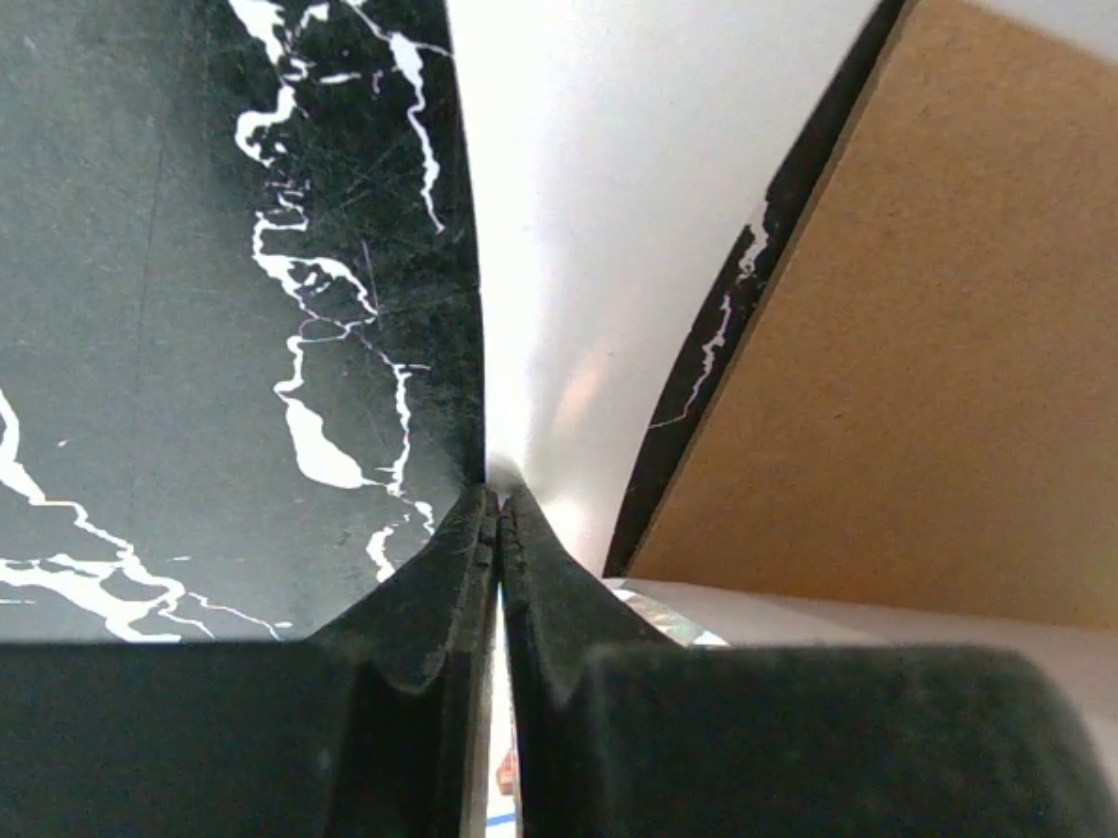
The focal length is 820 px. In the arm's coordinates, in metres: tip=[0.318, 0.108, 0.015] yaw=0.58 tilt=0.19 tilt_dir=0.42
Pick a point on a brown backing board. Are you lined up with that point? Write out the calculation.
Brown backing board: pixel (1008, 438)
Going straight down, the gripper lands at: (496, 491)
Offset right in the picture ≈ 0.103 m
Offset up in the picture ≈ -0.004 m
Picture right, in the arm's axes = (cos(yaw), sin(yaw)) = (cos(0.58), sin(0.58)) = (0.836, 0.548)
Picture up, in the arm's axes = (-sin(yaw), cos(yaw)) = (-0.548, 0.836)
Move = offset right × picture right + offset up × picture up = 0.103 × (0.836, 0.548) + (-0.004) × (-0.548, 0.836) = (0.088, 0.053) m
Goal = tip + move = (0.318, 0.108) + (0.088, 0.053) = (0.406, 0.161) m
Length of the move = √(0.088² + 0.053²) = 0.103 m
Lined up (within 0.02 m)? 0.103 ≥ 0.02, so no
